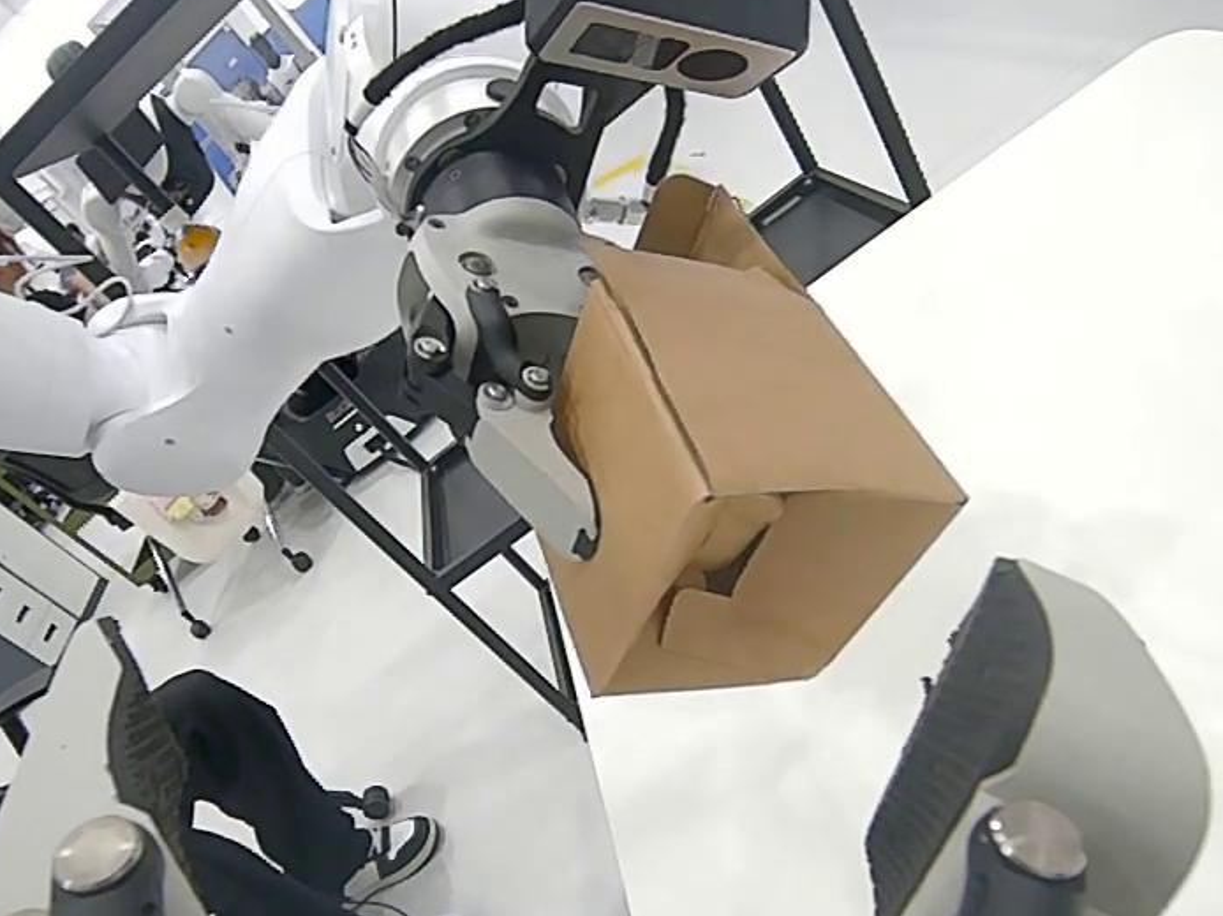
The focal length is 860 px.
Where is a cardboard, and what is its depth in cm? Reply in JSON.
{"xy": [765, 487], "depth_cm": 19.4}
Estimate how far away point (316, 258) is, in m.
0.392
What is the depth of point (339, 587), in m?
2.165
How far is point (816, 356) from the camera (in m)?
0.233
